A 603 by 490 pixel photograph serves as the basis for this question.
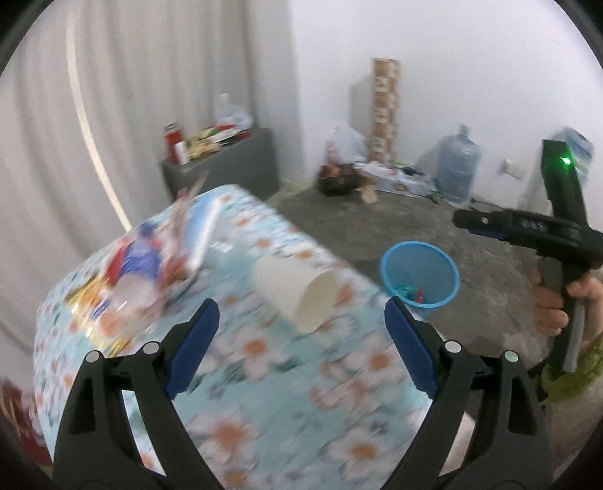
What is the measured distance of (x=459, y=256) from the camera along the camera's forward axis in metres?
0.90

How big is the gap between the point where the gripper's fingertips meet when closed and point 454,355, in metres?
0.09

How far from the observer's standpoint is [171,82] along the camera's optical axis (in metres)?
0.84

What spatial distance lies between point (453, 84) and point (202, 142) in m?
1.44

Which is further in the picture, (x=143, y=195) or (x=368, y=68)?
(x=368, y=68)

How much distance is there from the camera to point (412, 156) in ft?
4.59

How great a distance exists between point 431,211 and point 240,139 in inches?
43.00

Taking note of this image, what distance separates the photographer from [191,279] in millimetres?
282

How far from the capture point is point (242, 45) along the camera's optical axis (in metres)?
1.00

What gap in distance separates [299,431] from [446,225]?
1209 mm

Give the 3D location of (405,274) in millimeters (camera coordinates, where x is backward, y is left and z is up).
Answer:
(-776, -371, -122)

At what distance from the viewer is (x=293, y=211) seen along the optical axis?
124.3 centimetres

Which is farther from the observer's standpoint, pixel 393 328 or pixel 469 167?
pixel 469 167

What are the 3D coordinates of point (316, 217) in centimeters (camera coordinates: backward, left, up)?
(-118.9, -7.0, 11.8)

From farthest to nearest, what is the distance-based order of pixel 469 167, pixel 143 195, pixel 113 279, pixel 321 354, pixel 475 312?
1. pixel 469 167
2. pixel 143 195
3. pixel 475 312
4. pixel 113 279
5. pixel 321 354

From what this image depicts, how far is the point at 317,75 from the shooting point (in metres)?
1.08

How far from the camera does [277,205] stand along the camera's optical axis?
1.30 metres

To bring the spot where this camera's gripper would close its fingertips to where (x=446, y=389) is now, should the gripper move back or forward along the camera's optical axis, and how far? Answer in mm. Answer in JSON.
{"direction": "back", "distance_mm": 83}

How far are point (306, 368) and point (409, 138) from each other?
5.106 feet

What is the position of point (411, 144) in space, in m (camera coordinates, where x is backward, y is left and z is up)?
(-1.346, -0.729, 0.646)

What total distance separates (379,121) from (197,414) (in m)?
1.51

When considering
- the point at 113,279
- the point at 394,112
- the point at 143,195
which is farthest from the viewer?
the point at 394,112

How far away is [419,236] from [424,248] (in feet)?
1.23

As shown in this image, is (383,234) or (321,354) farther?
(383,234)

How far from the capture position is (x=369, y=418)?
0.531 ft

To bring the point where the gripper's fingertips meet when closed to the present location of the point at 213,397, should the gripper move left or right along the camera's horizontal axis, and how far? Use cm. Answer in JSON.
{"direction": "left", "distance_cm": 8.9}

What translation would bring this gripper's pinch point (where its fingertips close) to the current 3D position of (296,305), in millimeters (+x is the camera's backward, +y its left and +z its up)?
(-81, 6, -25)
